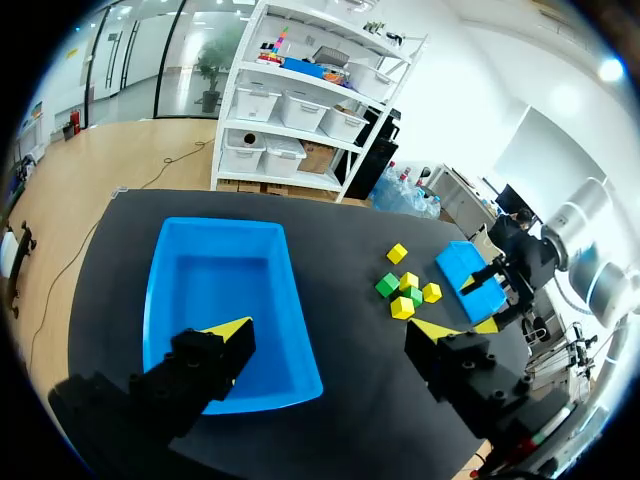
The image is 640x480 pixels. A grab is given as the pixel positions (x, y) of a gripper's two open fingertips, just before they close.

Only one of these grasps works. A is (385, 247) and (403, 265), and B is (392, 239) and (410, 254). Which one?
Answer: A

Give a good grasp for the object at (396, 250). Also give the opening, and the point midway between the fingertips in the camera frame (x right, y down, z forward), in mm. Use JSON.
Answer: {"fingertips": [[387, 248], [402, 264]], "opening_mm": 50, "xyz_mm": [148, 28, 463]}

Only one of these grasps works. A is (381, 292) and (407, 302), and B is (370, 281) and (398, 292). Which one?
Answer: B

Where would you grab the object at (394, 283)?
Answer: [[375, 277], [394, 296]]

